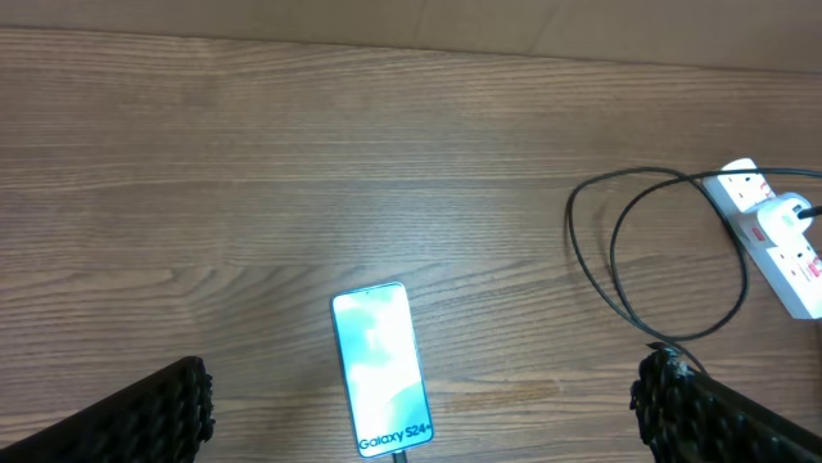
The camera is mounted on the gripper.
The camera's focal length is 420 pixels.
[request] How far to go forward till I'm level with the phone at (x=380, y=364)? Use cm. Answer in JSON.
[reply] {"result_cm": 24.3}
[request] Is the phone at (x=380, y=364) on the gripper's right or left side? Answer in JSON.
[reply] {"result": "left"}
